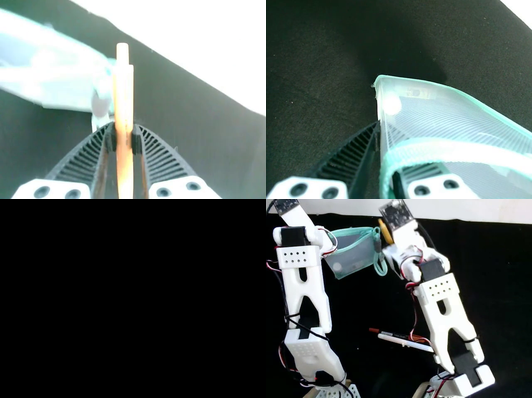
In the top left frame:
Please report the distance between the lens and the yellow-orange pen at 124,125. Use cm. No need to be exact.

Estimated at 13 centimetres.

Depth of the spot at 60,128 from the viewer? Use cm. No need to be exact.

Its depth is about 33 centimetres.

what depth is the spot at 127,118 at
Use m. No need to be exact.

Estimated at 0.13 metres.

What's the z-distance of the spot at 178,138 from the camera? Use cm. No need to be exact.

Somewhere near 36 centimetres.

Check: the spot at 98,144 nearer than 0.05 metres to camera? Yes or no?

no

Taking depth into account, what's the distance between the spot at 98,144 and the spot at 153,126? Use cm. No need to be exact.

About 26 centimetres, straight-line.

